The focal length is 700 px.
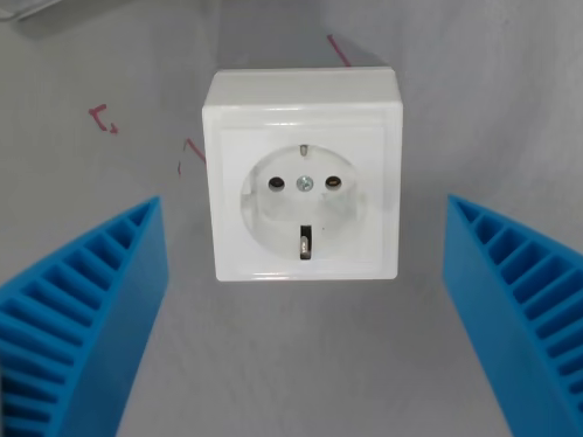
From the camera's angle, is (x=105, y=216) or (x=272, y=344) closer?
(x=105, y=216)

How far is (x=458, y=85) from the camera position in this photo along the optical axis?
253 mm

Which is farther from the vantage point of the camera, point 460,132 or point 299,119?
point 460,132

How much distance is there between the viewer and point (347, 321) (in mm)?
299

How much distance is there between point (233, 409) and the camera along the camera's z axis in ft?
1.051

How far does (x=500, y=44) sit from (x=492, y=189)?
5.5 cm

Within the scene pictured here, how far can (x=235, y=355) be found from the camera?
307mm

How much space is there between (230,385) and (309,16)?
163mm

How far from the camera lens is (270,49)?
249 mm

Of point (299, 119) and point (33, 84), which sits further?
point (33, 84)

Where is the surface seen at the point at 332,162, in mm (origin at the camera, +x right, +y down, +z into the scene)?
(13, -18, 229)

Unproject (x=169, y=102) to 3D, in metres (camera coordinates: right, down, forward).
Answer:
(-0.044, -0.043, 0.259)

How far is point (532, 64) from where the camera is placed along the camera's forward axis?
249 millimetres

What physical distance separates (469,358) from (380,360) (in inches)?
1.50

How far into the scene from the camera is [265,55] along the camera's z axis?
250 millimetres

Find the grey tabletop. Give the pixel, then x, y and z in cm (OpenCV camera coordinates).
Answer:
(532,74), at (8.6, -5.1, 25.1)

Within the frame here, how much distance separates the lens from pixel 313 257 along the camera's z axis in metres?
0.230

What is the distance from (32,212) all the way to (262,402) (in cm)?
12.8
